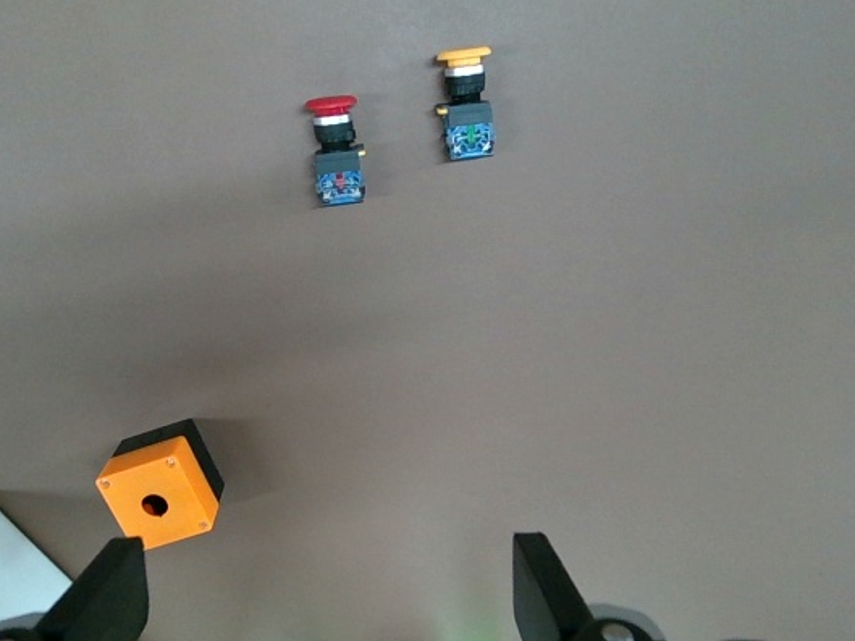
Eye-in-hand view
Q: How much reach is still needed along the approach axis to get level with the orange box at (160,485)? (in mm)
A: About 332 mm along the axis.
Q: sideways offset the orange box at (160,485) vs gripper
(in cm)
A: It's 15.6 cm to the left.
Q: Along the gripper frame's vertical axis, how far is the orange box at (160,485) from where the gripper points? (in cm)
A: It's 11.4 cm down in the gripper's frame.
